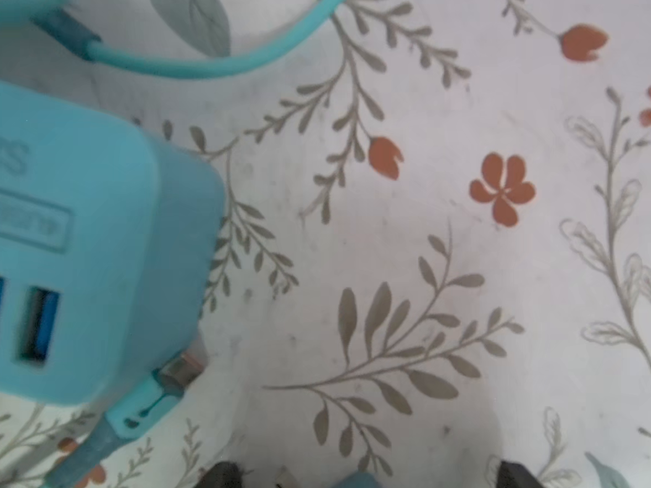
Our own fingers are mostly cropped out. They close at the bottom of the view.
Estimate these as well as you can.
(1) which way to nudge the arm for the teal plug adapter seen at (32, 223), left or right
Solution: left
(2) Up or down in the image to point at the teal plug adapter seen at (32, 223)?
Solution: up
